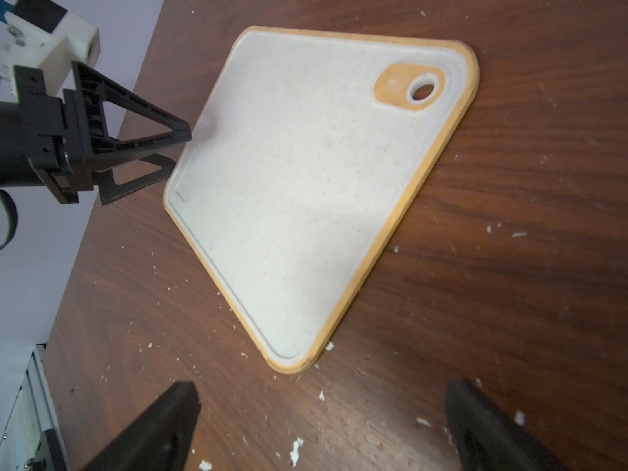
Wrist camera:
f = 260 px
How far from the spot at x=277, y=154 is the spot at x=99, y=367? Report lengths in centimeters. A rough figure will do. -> Roughly 33 cm
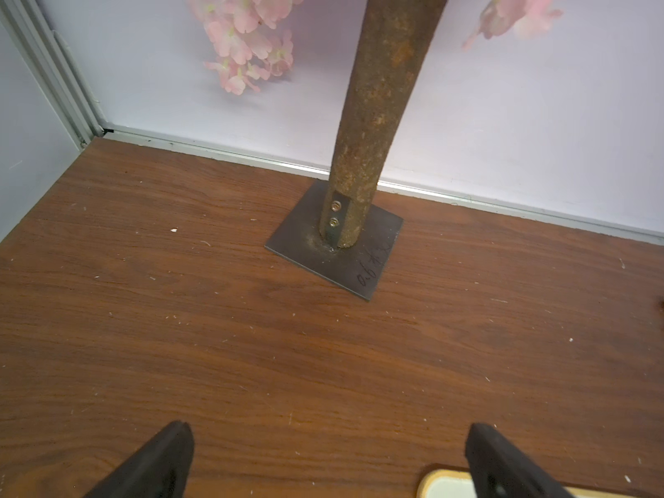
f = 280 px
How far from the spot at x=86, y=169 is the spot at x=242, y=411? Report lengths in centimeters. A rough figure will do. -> Roughly 37 cm
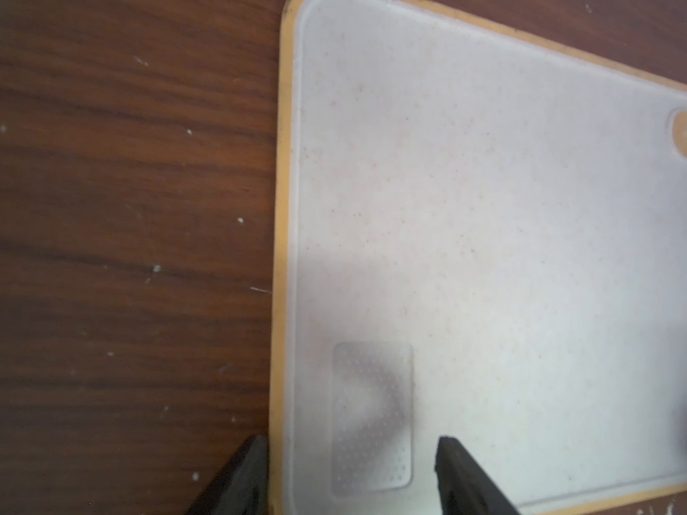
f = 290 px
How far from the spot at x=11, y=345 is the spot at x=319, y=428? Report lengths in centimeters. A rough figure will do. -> Roughly 9 cm
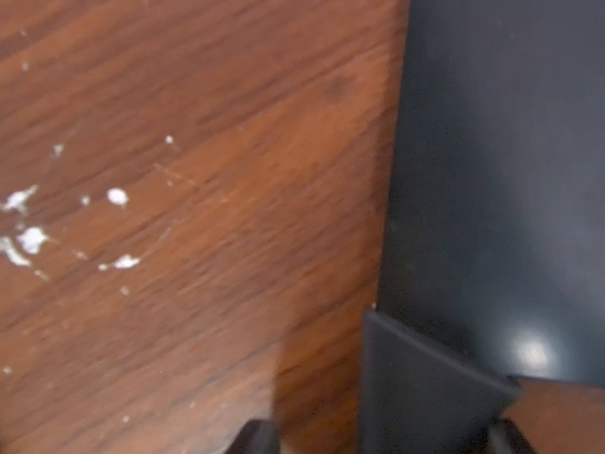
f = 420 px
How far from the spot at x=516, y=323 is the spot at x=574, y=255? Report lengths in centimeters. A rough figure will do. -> Roughly 2 cm
